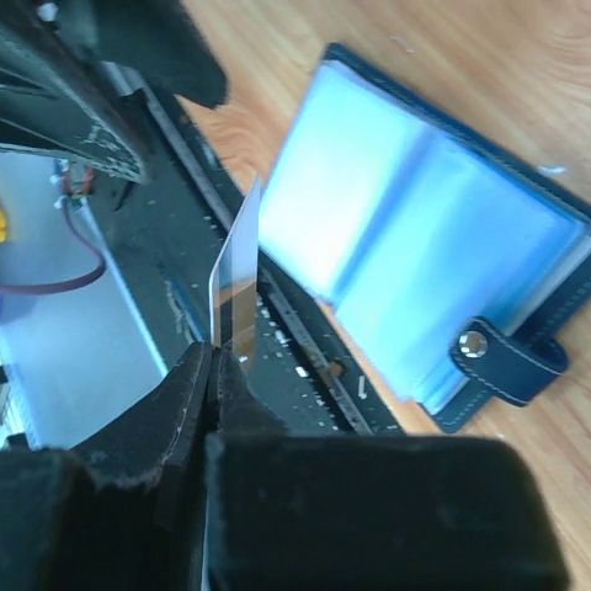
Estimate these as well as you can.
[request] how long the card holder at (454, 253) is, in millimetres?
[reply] Approximately 148 millimetres.
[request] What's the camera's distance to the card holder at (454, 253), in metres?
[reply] 0.201 metres from the camera.
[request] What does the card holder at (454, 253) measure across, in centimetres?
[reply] Around 9.8 centimetres, I'd say.
